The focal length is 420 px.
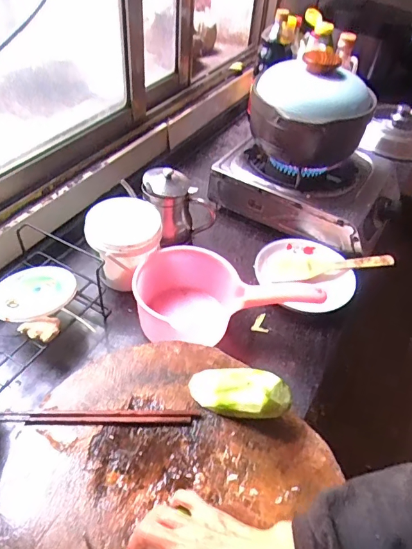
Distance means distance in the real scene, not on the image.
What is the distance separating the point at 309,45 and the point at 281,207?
592 mm

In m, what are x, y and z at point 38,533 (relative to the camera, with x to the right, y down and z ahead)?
(-0.170, 0.262, 0.425)

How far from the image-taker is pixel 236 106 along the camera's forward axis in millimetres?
1176

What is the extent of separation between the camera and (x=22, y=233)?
67.5 cm

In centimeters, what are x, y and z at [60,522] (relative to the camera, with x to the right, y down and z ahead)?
(-15.0, 25.7, 43.4)

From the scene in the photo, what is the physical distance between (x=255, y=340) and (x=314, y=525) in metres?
0.383

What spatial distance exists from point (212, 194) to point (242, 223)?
95mm

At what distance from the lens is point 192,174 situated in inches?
39.18

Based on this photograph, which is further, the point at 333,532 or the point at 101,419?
the point at 101,419

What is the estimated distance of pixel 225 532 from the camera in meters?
0.388

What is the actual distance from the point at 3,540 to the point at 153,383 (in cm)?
22.7

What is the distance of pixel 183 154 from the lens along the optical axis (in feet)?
3.394

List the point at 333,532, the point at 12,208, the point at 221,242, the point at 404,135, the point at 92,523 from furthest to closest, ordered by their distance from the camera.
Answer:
the point at 404,135, the point at 221,242, the point at 12,208, the point at 92,523, the point at 333,532

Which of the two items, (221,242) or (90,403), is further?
(221,242)

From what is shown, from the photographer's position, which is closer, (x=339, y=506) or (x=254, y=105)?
(x=339, y=506)

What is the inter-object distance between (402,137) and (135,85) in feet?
2.280

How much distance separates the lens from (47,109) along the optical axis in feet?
3.450

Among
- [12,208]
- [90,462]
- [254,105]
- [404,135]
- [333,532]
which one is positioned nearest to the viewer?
[333,532]

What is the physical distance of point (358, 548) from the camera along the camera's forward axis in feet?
1.060

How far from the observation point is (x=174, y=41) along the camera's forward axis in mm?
999

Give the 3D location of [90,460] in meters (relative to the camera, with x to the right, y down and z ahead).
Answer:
(-0.134, 0.215, 0.486)

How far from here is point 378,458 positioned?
4.182ft

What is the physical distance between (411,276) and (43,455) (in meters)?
1.580
